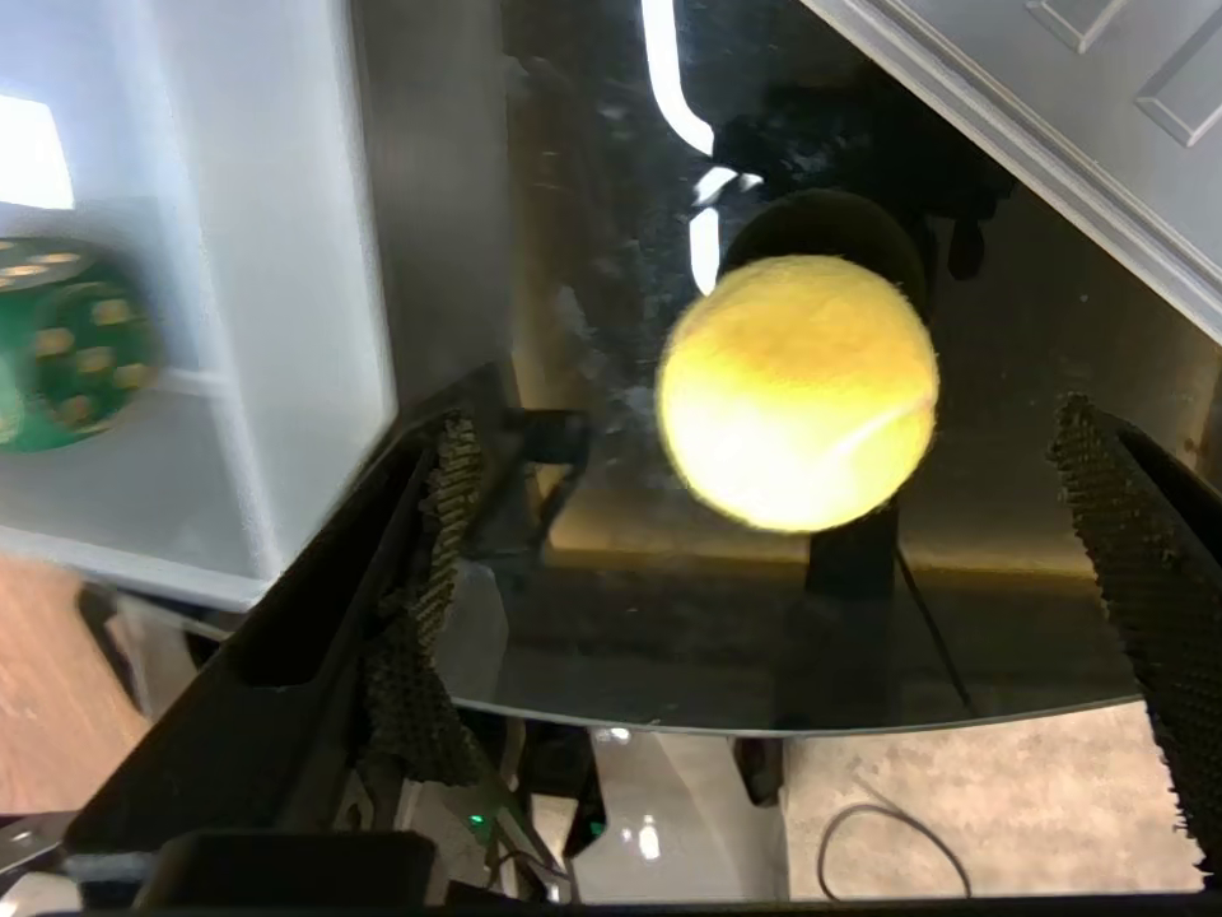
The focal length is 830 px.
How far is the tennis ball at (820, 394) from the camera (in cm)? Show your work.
True span ~ 6.2 cm
Edges: (657, 394), (936, 394)
Apparent span = 936 - 657 = 279 px
Distance = focal length * true span / apparent span = 830 * 6.2 / 279 = 18.4 cm
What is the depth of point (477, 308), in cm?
24.0
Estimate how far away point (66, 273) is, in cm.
23.8
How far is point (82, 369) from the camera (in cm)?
23.2
